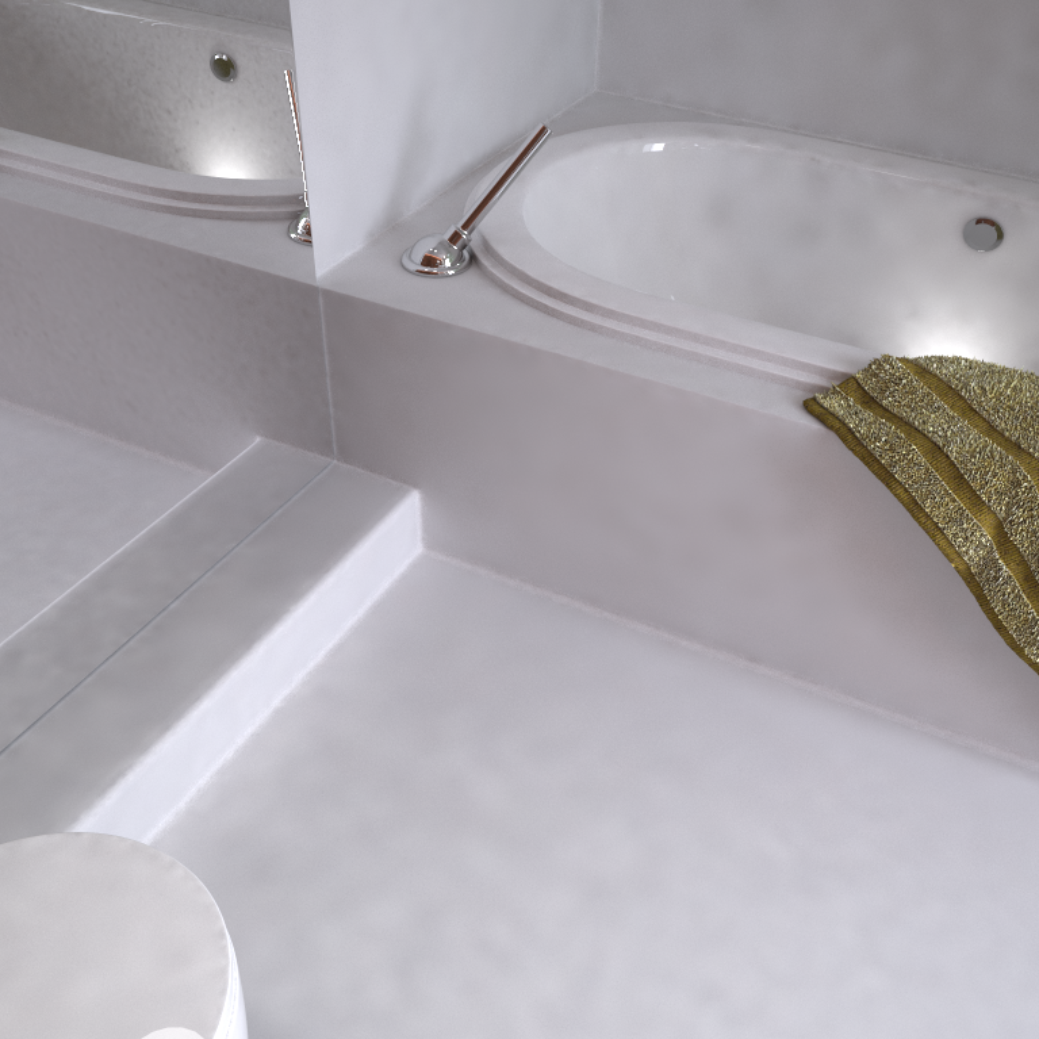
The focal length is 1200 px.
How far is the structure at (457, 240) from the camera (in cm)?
188.4
